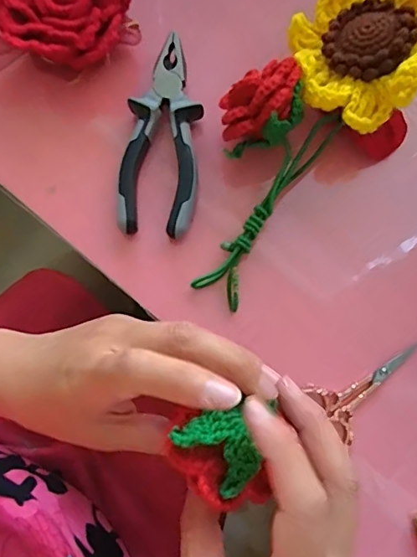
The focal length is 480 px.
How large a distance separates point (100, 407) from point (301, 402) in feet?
0.303

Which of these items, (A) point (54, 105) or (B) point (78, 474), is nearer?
(A) point (54, 105)

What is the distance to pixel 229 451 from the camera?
0.212 m

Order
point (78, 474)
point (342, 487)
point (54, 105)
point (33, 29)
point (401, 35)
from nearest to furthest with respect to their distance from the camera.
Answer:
point (342, 487), point (401, 35), point (33, 29), point (54, 105), point (78, 474)

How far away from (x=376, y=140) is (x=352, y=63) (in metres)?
0.069

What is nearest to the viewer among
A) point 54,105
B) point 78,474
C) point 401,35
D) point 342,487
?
point 342,487

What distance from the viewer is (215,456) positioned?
21.8cm

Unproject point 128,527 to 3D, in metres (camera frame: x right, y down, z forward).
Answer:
(-0.080, 0.250, 0.488)

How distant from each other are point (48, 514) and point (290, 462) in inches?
10.72

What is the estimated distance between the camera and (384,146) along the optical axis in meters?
0.359

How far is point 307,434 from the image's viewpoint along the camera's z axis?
21.3cm

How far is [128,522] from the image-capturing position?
1.612 feet

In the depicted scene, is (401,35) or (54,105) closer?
(401,35)

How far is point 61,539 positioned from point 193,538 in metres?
0.197

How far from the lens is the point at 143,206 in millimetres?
359

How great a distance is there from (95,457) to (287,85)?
1.367 feet

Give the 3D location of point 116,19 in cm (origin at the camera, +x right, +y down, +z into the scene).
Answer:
(-6.4, -18.2, 33.6)

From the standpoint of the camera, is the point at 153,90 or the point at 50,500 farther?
the point at 50,500

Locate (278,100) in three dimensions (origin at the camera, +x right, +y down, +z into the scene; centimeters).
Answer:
(4.4, -11.2, 29.8)

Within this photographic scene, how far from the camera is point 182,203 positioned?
1.102 feet

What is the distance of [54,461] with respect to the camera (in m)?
0.496

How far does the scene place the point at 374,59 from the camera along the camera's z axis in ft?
0.992

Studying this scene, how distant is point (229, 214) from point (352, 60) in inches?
5.46
